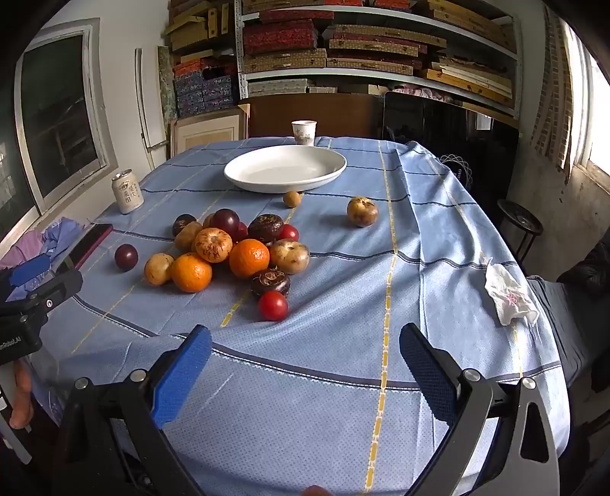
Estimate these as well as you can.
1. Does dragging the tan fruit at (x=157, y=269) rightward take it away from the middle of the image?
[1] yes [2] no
[2] no
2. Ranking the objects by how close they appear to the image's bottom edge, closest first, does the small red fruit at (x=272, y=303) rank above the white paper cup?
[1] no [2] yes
[2] yes
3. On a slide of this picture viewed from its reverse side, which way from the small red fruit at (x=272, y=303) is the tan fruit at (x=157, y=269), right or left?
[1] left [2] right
[2] right
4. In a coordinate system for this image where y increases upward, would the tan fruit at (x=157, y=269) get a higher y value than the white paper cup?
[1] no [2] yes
[1] no
